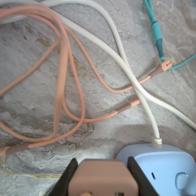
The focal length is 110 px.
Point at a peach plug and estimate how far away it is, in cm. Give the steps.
Location: (101, 179)
Endpoints: (72, 177), (133, 177)
Apparent size = 133 - 72 = 61 px
Actual size ~ 3.8 cm
Depth = focal length * actual size / apparent size = 110 * 3.8 / 61 = 6.9 cm
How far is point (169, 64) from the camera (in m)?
0.140
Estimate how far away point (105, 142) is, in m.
0.135
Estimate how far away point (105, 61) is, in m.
0.137
